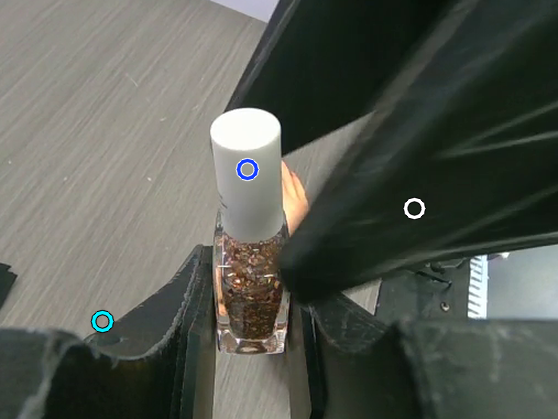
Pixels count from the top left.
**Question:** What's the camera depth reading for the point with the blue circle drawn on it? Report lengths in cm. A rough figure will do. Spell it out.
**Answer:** Nine centimetres.

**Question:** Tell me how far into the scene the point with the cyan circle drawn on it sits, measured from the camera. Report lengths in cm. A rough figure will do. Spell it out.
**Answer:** Forty centimetres.

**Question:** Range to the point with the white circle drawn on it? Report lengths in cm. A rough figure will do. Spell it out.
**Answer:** Seven centimetres.

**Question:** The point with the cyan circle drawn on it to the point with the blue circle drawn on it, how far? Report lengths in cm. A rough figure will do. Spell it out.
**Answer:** Thirty-six centimetres.

